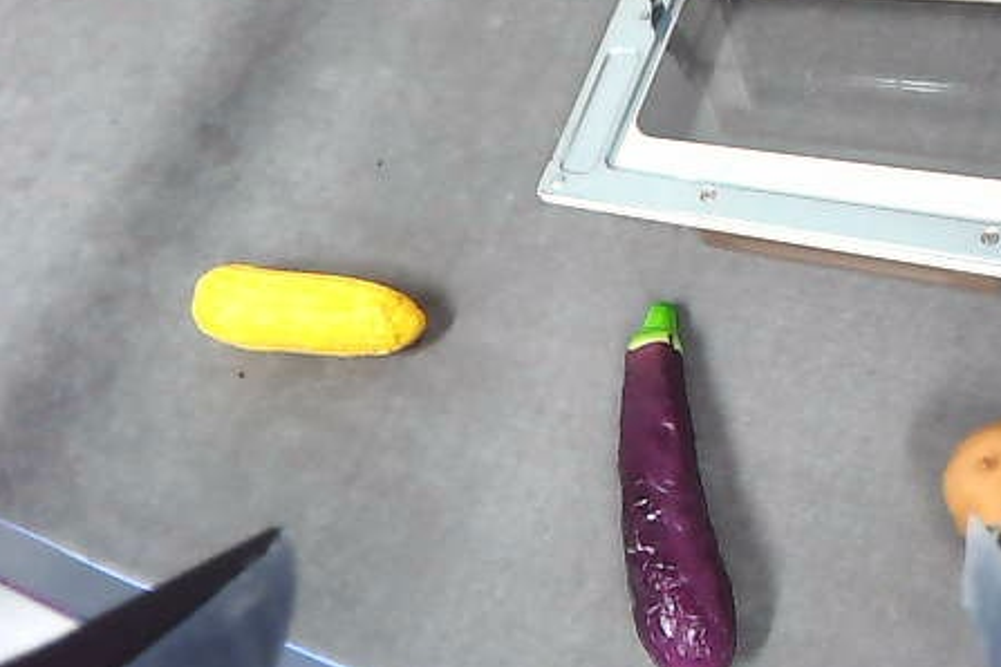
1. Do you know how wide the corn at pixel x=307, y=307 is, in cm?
Approximately 4.1 centimetres.
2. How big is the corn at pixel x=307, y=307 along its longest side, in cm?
close to 12.4 centimetres
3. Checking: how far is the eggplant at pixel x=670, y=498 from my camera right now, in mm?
It's 407 millimetres away.
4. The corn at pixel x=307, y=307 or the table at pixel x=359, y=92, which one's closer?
The corn is nearer.
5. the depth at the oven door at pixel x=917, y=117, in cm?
That's 47.8 centimetres.
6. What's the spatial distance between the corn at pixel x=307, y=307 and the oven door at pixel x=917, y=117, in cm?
Looks like 30.7 centimetres.
